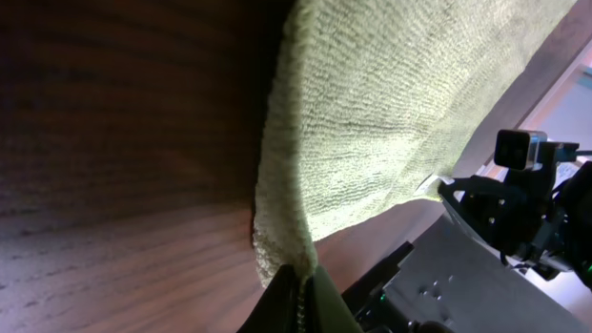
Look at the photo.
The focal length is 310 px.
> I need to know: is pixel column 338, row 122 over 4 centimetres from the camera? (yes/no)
Yes.
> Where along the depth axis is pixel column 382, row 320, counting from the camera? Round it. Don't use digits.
Forty-five centimetres.
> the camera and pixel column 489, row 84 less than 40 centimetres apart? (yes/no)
Yes.
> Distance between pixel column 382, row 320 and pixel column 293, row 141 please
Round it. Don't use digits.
Forty-six centimetres.
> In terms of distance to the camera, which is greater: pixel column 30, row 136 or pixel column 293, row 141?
Pixel column 293, row 141.
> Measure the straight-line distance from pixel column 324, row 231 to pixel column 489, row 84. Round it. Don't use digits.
Seventeen centimetres.
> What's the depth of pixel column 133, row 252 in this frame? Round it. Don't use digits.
Seven centimetres.
